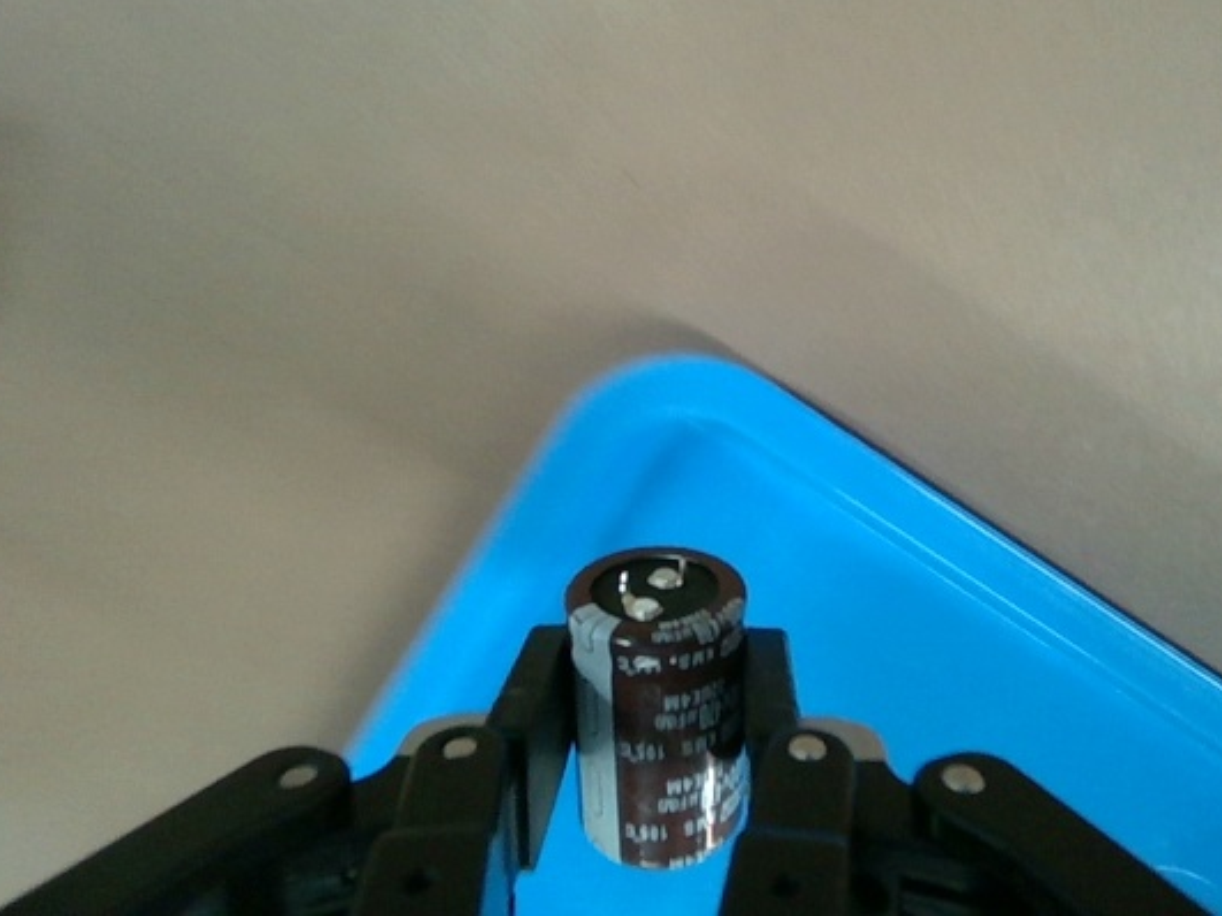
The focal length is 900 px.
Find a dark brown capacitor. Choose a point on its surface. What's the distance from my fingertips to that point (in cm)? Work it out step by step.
Where the fingertips would meet: pixel (655, 710), depth ≈ 16.4 cm
Dark brown capacitor: pixel (659, 714), depth ≈ 13.8 cm
Ahead = object depth − fingertip depth = 13.8 − 16.4 = -2.6 cm
Right of the fingertips ≈ 0.2 cm
Down from the fingertips ≈ -0.9 cm
Straight-line distance = √(ahead² + right² + down²) = √((-2.6)² + 0.2² + (-0.9)²) = 2.8 cm
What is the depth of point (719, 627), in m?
0.140
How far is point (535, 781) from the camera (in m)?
0.129
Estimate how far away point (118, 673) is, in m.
0.287
